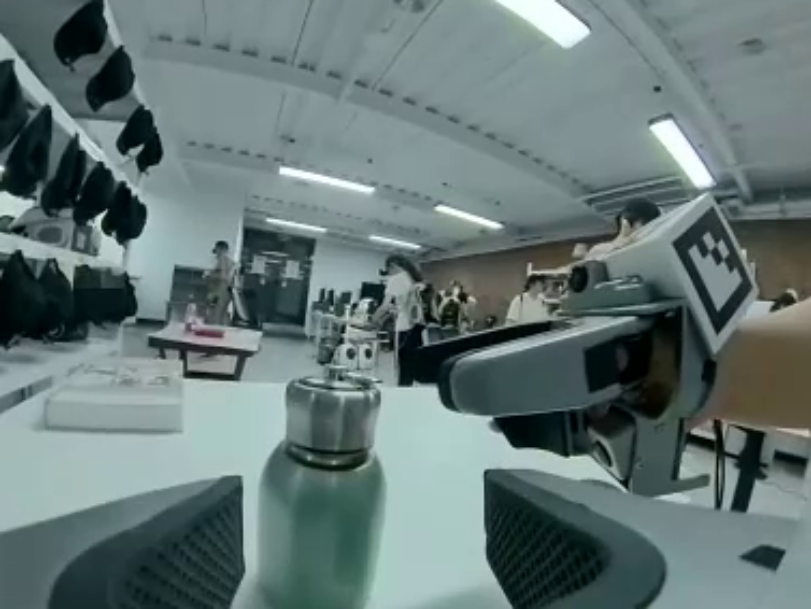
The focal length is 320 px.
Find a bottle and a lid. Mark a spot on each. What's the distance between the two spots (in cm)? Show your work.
Bottle: pixel (323, 489), depth ≈ 14.3 cm
Lid: pixel (332, 416), depth ≈ 15.0 cm
Gap in the image plane ≈ 3.5 cm
Depth gap = 15.0 - 14.3 = 0.7 cm
Distance = √(gap in the image plane² + depth gap²) = √(3.5² + 0.7²) = 3.6 cm
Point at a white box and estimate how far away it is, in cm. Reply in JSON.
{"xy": [117, 392], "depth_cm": 35.9}
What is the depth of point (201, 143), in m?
3.705
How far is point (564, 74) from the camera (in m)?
1.859
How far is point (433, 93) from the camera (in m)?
2.470
